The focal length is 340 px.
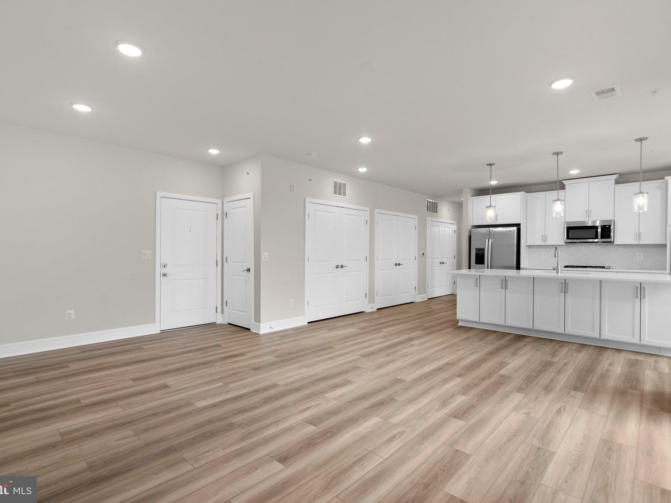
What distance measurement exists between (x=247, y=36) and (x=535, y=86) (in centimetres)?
259

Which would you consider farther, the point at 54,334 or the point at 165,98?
the point at 54,334

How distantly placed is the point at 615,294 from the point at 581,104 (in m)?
2.53

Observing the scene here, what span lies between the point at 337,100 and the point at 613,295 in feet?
14.1

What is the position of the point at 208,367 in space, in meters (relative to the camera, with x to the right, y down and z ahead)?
(-1.43, 1.30, 3.75)

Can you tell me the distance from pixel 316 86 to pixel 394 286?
563cm

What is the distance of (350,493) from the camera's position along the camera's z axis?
1777mm

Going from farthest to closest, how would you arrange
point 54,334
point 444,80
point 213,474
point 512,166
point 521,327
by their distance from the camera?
1. point 512,166
2. point 521,327
3. point 54,334
4. point 444,80
5. point 213,474

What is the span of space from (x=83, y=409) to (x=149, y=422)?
70cm

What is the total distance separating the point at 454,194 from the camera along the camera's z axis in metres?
9.18

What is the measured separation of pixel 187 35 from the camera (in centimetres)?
241

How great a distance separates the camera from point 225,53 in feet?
8.64

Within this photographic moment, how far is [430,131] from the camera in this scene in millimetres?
4317

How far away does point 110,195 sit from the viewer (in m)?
4.84

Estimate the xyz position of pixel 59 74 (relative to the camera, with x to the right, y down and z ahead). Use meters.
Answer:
(-2.44, -1.57, 2.94)

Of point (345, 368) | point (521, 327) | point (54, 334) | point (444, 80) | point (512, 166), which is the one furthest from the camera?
point (512, 166)

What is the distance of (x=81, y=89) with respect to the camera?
3.22m

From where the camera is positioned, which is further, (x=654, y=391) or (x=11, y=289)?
(x=11, y=289)

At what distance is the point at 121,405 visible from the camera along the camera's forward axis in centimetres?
282

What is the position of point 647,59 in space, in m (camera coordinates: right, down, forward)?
(2.49, -1.53, 2.69)

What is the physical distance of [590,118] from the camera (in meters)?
3.90

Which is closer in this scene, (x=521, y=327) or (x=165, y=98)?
(x=165, y=98)

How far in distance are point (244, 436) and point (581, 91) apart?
4.21 metres
